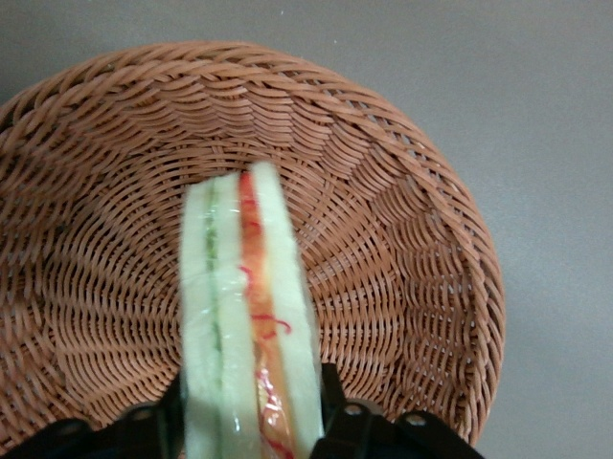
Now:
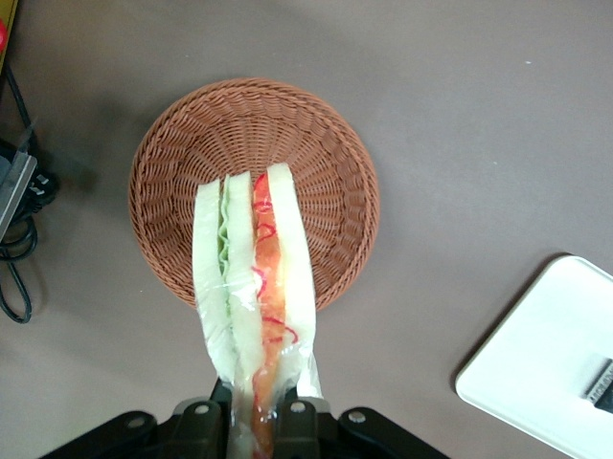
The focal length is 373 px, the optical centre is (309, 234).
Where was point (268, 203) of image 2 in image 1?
moved
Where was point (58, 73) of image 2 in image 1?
out of view
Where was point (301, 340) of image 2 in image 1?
moved
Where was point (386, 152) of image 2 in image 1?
[491, 227]
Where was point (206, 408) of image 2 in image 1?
on the gripper
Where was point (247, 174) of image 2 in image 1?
moved
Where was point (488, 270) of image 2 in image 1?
out of view
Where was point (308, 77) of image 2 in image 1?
[350, 68]
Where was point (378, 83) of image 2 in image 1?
[489, 91]
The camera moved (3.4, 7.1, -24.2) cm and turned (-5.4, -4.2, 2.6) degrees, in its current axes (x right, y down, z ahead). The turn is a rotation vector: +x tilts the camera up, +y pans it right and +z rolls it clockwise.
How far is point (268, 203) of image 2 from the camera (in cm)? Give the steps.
Match in image 1: it moved, so can't triangulate
Depth by eye ≈ 14.2 cm
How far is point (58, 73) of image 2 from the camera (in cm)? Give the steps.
Match in image 1: out of view, so can't triangulate
Depth by eye ≈ 44.3 cm
